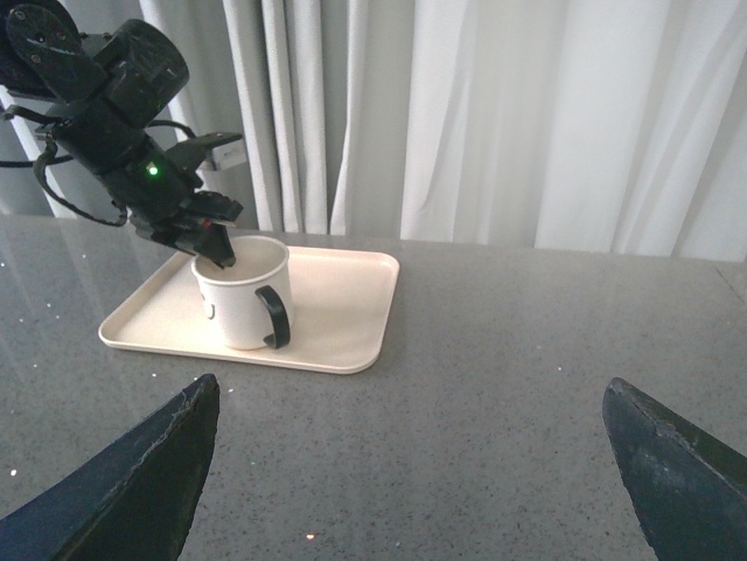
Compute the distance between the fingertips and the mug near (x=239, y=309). 35.8 cm
